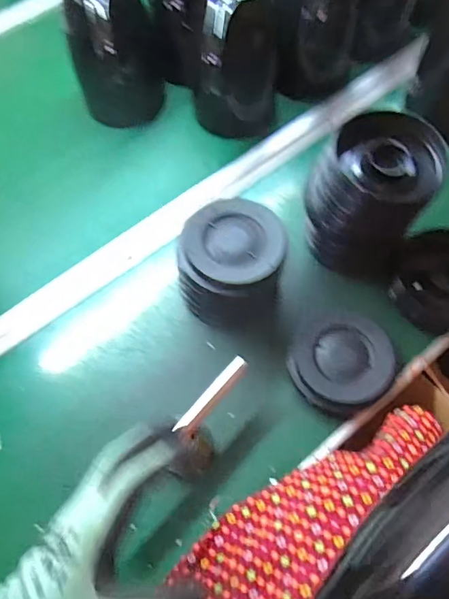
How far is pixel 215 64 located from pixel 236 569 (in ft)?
1.753

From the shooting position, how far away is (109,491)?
31.9 cm

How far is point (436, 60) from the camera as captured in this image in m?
0.639

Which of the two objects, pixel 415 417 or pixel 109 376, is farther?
pixel 109 376

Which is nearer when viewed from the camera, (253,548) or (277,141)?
(253,548)

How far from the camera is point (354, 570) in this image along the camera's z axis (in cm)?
25.9

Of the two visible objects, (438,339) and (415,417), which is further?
(438,339)

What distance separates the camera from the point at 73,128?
0.744 metres

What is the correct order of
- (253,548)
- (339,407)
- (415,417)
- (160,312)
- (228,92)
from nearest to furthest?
1. (253,548)
2. (415,417)
3. (339,407)
4. (160,312)
5. (228,92)

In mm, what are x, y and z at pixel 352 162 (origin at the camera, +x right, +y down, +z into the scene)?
(139, -149, 512)

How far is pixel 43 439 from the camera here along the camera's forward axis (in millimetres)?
529

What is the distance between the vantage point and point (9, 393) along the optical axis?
55.3 cm

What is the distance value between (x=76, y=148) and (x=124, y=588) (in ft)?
1.978

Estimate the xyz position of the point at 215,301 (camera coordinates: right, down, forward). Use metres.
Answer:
(-0.011, 0.002, 0.586)

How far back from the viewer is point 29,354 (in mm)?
572

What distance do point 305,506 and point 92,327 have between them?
1.089 ft

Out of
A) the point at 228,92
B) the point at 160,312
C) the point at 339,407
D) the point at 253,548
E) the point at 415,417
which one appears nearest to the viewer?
the point at 253,548

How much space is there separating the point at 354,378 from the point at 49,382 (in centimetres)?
35.3

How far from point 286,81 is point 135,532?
63.1 cm

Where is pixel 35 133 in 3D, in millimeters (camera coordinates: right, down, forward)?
(-293, -256, 728)

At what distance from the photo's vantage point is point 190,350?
56.7cm

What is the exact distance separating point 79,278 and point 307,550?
0.416 meters

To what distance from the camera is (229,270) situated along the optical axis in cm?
50.7
